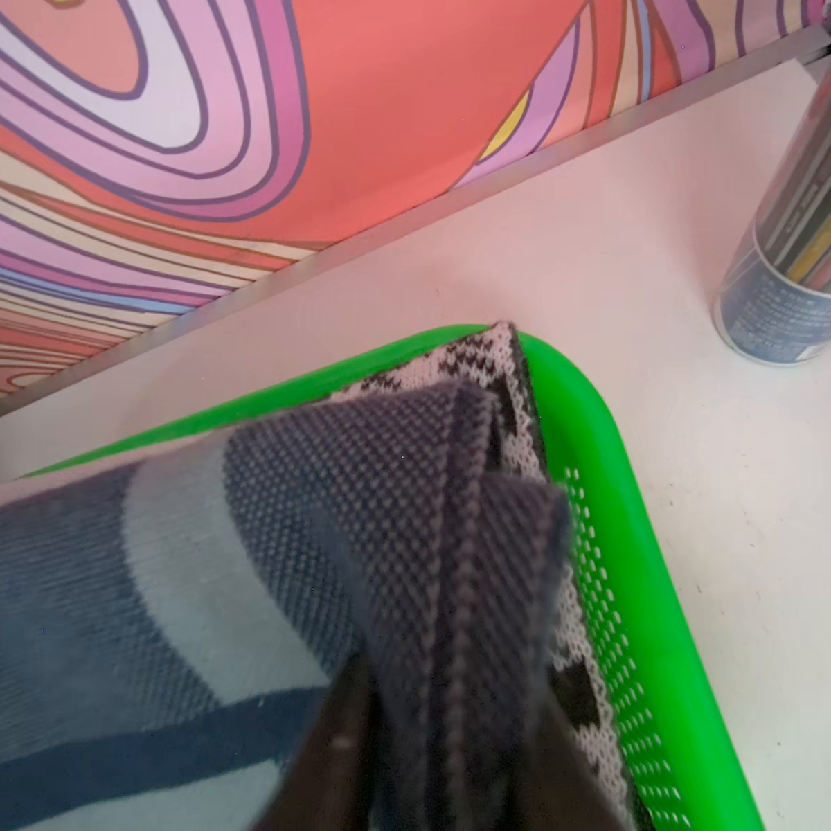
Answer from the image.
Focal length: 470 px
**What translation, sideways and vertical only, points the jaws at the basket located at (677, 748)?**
right 0.071 meters, then down 0.063 meters

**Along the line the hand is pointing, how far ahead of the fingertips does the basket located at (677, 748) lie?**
approximately 0.024 meters

